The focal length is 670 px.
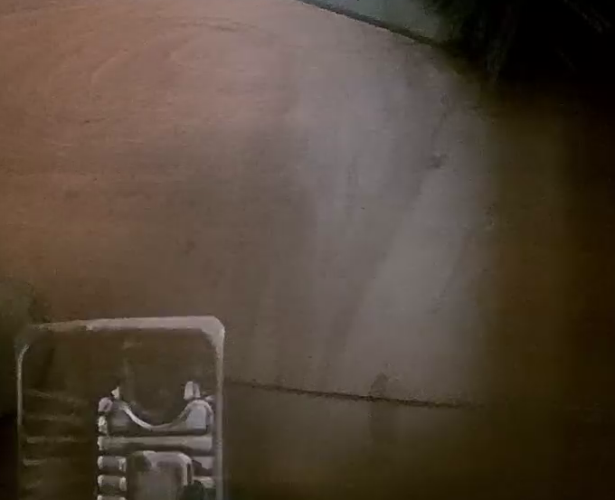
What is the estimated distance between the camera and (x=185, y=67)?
0.807ft

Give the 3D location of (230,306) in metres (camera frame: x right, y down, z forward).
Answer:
(-0.025, 0.018, 0.216)

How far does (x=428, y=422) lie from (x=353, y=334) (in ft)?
0.116

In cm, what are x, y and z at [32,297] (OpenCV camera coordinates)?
(-9.9, 1.6, 23.0)

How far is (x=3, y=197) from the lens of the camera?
24.7 centimetres

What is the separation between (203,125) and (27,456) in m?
0.132

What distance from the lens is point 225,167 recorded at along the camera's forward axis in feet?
0.759

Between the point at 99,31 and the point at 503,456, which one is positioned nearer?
the point at 503,456

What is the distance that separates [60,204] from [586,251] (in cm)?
18.5

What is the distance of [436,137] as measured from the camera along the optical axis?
221mm

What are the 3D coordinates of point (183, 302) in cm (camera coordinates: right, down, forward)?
(-4.1, 1.7, 22.0)

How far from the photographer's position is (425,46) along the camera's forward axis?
231 millimetres

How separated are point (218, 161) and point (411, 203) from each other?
0.223 feet

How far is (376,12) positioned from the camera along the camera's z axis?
0.238 m

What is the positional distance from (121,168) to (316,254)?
8.0 cm

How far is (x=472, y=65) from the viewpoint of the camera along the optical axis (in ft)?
0.742

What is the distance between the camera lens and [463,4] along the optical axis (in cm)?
22.7

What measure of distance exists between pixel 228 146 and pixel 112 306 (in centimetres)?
6.8

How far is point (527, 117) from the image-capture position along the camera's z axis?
217 millimetres

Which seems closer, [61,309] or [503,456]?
[503,456]
